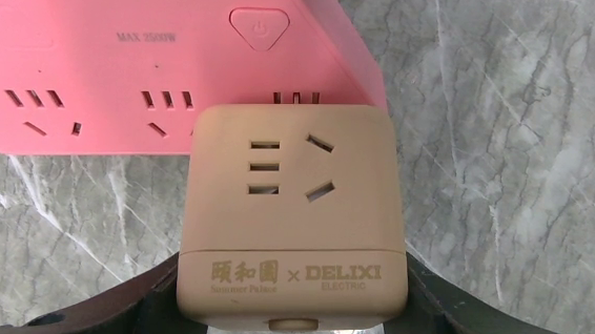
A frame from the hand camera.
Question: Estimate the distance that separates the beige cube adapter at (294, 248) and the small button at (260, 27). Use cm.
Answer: The distance is about 5.6 cm.

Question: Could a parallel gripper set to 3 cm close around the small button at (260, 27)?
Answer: yes

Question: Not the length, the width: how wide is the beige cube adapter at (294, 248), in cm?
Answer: 5.3 cm

